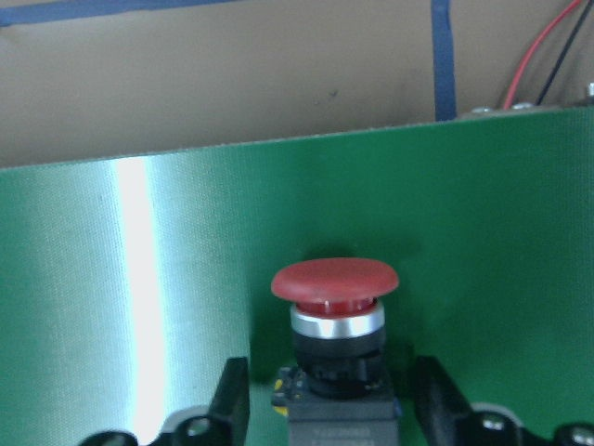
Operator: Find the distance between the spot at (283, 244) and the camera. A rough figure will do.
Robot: 16 cm
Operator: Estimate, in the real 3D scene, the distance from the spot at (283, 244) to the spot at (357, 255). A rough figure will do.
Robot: 3 cm
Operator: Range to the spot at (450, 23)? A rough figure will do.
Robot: 22 cm
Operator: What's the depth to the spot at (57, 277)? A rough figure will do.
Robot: 16 cm
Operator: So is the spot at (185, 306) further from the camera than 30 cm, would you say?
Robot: no
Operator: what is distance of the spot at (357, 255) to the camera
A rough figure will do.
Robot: 16 cm
